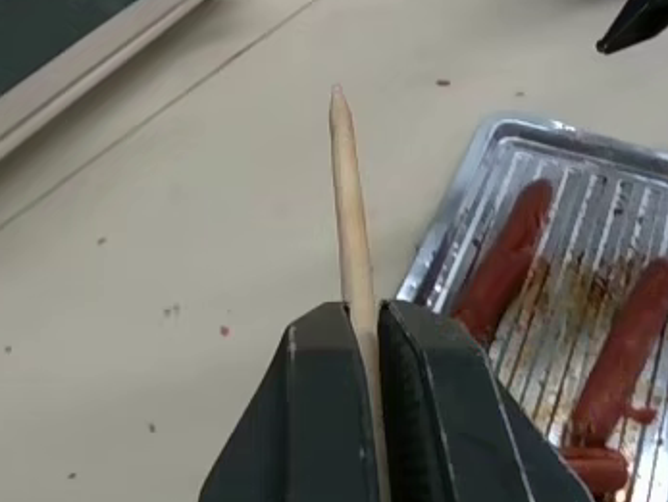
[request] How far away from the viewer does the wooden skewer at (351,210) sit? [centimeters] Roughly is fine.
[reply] Maybe 13 cm.
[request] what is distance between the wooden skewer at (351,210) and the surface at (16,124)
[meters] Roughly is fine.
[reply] 0.30 m
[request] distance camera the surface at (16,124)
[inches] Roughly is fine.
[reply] It's about 15 in away.
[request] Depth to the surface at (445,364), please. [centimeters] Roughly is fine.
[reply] It's about 8 cm away.
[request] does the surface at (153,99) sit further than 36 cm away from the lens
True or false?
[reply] True.
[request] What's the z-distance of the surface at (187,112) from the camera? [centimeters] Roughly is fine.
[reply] Its depth is about 44 cm.
